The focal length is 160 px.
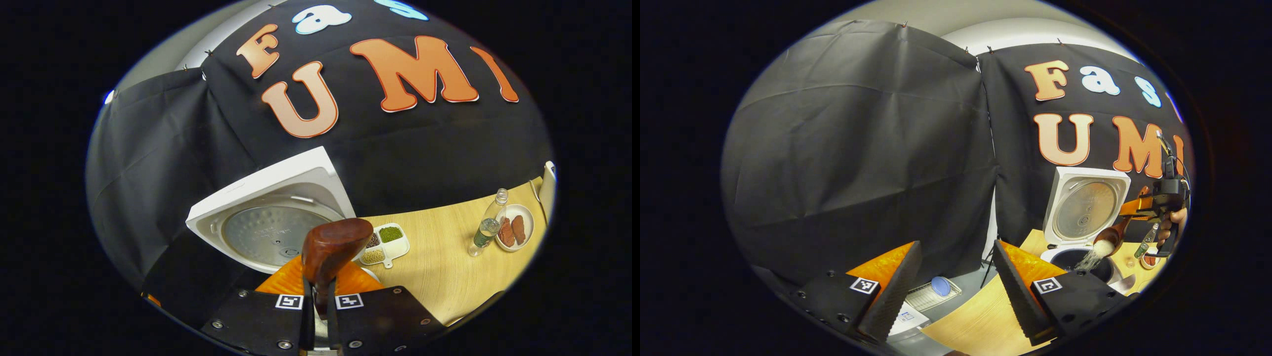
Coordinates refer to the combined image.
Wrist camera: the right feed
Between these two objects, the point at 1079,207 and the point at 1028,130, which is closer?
the point at 1079,207

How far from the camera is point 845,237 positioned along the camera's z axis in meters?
0.357

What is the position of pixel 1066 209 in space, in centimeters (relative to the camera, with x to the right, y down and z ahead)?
(27.6, 8.0, 31.9)

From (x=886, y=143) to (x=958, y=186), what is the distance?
0.443 m

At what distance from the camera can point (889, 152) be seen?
1.483 ft

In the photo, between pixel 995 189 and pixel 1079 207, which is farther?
pixel 995 189

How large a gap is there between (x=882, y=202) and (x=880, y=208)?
0.021 metres

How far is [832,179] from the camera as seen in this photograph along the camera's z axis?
1.057 ft

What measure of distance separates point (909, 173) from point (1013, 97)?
2.774 feet

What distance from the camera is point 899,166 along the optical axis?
0.486m

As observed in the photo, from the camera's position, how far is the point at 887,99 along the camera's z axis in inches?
16.49

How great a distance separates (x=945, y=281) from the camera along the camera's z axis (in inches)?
43.49

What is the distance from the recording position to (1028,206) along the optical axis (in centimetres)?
96.2

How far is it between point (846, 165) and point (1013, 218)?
1.030 meters

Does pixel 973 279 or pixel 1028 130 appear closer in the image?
pixel 1028 130

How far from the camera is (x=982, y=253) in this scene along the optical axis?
1.254 meters

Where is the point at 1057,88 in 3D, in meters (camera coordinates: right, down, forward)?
(0.559, -0.574, 0.590)
